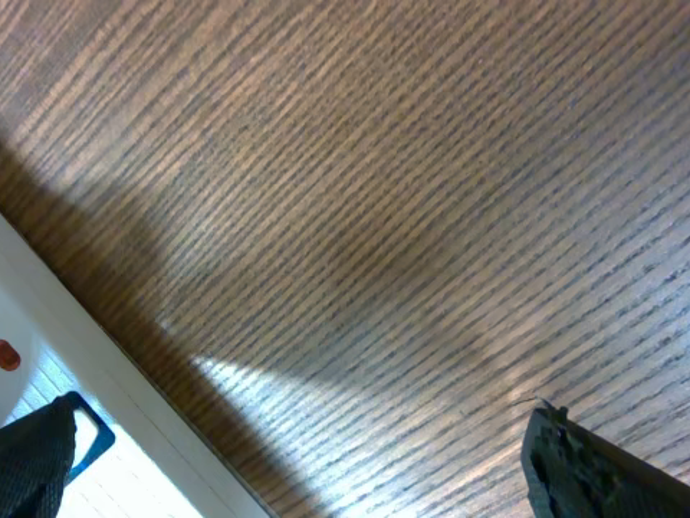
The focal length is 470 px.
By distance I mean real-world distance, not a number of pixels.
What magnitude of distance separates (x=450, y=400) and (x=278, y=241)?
0.053 meters

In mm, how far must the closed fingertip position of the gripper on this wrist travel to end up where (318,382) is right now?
17

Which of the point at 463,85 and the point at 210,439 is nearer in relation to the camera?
the point at 463,85

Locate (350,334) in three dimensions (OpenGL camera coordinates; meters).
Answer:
(0.001, -0.017, -0.108)

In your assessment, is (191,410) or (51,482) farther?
(191,410)

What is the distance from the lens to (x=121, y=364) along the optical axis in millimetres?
110

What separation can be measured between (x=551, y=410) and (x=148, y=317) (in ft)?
0.301

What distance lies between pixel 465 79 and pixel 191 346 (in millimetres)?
86

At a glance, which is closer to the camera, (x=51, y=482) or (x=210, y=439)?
(x=51, y=482)

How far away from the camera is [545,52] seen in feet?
0.305

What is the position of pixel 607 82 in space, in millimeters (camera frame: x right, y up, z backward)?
(49, 33, -93)

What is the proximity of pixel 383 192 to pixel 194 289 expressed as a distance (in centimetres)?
5.0

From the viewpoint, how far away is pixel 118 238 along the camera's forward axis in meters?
0.109

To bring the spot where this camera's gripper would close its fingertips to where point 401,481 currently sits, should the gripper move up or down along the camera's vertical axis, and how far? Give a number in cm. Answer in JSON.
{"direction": "down", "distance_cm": 1.8}

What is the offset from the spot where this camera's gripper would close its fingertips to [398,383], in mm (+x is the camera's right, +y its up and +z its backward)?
(22, 6, -14)

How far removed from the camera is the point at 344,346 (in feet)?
0.355

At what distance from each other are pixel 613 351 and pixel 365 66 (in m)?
0.078

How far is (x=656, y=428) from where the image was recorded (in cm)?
10.4

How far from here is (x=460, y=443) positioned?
110 millimetres

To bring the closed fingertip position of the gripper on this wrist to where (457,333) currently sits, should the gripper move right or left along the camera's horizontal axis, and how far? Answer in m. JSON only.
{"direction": "right", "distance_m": 0.034}

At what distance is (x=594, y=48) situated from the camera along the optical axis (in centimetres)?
9.2

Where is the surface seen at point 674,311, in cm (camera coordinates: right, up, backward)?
(6.5, -1.0, -9.9)

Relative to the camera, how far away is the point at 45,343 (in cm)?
9.7

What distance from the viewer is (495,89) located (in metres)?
0.095

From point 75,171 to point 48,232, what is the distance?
1.8 centimetres
